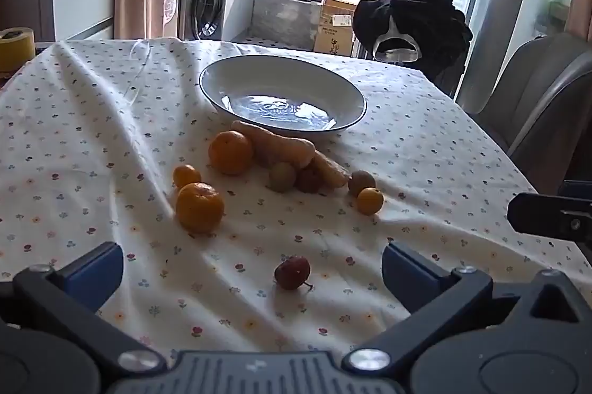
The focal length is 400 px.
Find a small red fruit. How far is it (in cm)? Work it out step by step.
Position in the image: (292, 271)
Edge pixels: (277, 285), (308, 261)
Size in pixels = sqrt((308 - 277)**2 + (285 - 261)**2) = 39 px
Physical size ~ 2.9 cm
Distance from the camera = focal length * physical size / size in pixels = 400 * 2.9 / 39 = 29.7 cm
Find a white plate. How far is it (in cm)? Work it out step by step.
Position in the image: (238, 74)
Edge pixels: (199, 74), (364, 114)
Size in pixels = sqrt((364 - 199)**2 + (114 - 74)**2) = 170 px
Physical size ~ 20.9 cm
Distance from the camera = focal length * physical size / size in pixels = 400 * 20.9 / 170 = 49.2 cm
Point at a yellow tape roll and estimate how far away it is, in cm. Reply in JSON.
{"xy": [11, 48], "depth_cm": 51.5}
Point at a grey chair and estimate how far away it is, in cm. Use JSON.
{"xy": [545, 95], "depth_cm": 89.1}
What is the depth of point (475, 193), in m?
0.414
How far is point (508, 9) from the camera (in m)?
1.172
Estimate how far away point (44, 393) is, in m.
0.046
